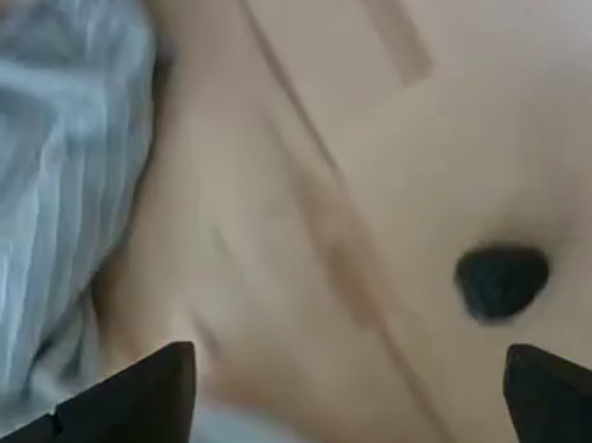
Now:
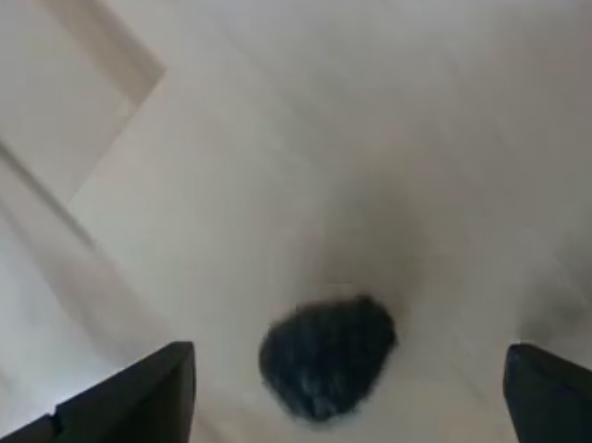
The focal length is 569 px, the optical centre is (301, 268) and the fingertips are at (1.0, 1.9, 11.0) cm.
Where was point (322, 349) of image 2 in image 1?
[507, 271]
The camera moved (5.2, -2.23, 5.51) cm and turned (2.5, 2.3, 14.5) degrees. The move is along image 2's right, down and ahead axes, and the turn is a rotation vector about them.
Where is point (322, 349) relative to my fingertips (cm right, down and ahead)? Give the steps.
In image 1: (507, 271)
Lens distortion: small
Corrected for the turn = (507, 271) rotated by (-2.5, -2.3, -14.5) degrees = (479, 247)
Shift in x = 479 - 322 = 157 px
Pixels from centre = 479 - 301 = 178 px
Depth = (focal length * move right - pixels from centre * move ahead) / shift = (569 * 5.2 - 178 * 5.51) / 157 = (2958.8 - 980.78) / 157 = 1978.02 / 157 = 12.6 cm
Right of the camera = (x - centre x) * depth / focal length = (322 - 301) * 12.6 / 569 = 0.5 cm
Down from the camera = (y - centre y) * depth / focal length = (349 - 268) * 12.6 / 569 = 1.8 cm
Offset = (right, down, depth) - fingertips = (0.5, 1.8, 12.6) - (1.0, 1.9, 11.0) = (-0.5, -0.1, 1.6) cm
Is that point where the fingertips would close? no
